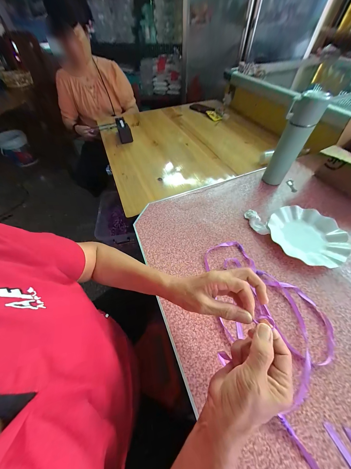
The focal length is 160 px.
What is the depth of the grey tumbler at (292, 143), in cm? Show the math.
Opposite edges: (321, 90), (265, 183)
Actual size ≈ 31.7 cm
Size in pixels = √((321 − 265)² + (183 − 90)²) = 109 px
Distance from the camera = focal length × actual size / size in pixels = 160 × 31.7 / 109 = 46.5 cm
